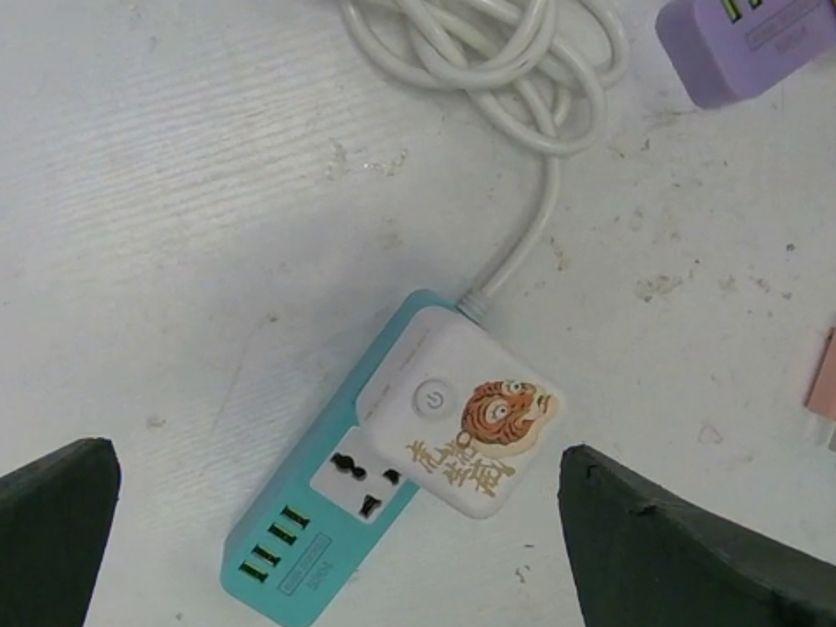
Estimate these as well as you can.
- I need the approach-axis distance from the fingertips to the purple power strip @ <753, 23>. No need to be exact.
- 210 mm
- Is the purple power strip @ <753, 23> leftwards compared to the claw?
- no
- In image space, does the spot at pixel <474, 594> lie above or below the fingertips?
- below
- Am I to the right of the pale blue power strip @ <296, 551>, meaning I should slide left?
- yes
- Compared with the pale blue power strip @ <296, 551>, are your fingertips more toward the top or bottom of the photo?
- top
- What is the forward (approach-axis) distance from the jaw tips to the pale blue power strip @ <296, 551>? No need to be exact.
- 67 mm
